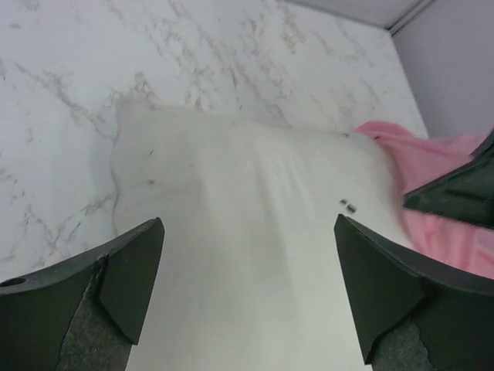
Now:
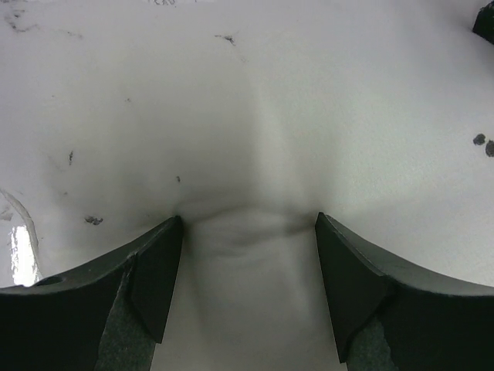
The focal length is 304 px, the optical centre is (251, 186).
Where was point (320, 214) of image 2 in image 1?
on the gripper
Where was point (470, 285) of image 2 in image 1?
on the gripper
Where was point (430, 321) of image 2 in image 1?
on the gripper
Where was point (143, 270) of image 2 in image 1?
on the gripper
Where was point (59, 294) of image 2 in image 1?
on the gripper
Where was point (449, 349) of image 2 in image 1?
on the gripper
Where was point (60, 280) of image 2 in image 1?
on the gripper
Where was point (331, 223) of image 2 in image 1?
on the gripper
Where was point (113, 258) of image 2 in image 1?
on the gripper
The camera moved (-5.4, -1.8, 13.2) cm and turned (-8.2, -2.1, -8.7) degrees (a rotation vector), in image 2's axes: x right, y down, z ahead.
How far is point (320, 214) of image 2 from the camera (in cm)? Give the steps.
In image 1: it moves with the camera, so can't triangulate
Depth by eye ≈ 14.7 cm
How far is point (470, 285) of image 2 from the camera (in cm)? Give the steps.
In image 1: it moves with the camera, so can't triangulate
Depth by eye ≈ 7.0 cm
